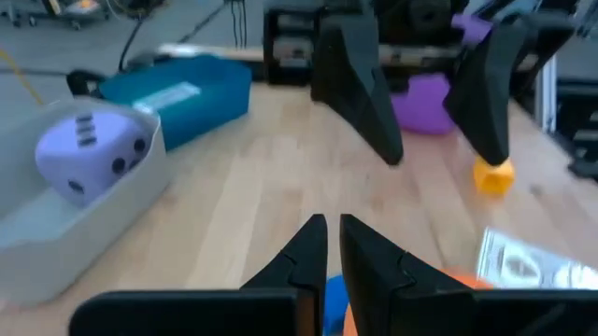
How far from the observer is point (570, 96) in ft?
1.801

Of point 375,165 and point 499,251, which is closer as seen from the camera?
point 499,251

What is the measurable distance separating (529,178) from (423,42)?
315 millimetres

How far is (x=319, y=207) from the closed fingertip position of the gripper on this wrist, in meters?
0.233

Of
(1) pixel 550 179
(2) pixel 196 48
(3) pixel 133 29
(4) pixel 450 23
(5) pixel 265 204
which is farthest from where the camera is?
(3) pixel 133 29

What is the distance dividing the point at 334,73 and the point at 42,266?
0.259 m

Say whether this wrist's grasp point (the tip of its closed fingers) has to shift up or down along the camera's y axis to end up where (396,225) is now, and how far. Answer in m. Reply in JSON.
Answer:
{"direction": "down", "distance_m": 0.039}

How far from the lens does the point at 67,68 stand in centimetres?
266.5

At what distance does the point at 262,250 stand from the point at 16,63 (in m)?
3.685

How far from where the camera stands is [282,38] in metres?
0.175

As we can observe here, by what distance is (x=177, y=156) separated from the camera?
0.405 metres

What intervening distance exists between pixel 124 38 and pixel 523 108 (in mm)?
3868

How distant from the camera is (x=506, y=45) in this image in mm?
163

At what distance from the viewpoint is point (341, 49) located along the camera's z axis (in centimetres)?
15.9

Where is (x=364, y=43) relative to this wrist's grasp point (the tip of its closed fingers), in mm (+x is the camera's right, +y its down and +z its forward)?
(23, -85, 46)

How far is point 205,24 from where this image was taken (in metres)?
3.622

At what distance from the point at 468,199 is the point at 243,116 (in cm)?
34.3

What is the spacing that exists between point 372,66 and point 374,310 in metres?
0.123

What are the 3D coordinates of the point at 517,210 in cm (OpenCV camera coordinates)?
(24.9, 4.6, 34.6)

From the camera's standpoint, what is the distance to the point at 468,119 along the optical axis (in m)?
0.167

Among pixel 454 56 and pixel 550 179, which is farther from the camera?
pixel 550 179

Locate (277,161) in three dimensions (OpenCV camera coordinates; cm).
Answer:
(-3.2, -1.2, 40.2)

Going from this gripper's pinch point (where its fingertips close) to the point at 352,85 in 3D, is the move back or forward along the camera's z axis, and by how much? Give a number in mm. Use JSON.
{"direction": "forward", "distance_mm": 55}

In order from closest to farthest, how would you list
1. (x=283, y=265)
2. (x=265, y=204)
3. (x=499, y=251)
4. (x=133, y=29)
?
(x=283, y=265)
(x=499, y=251)
(x=265, y=204)
(x=133, y=29)

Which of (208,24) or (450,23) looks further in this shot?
(208,24)

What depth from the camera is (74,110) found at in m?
0.347

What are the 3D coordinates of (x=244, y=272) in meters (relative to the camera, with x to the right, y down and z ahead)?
(-0.052, 0.093, 0.276)
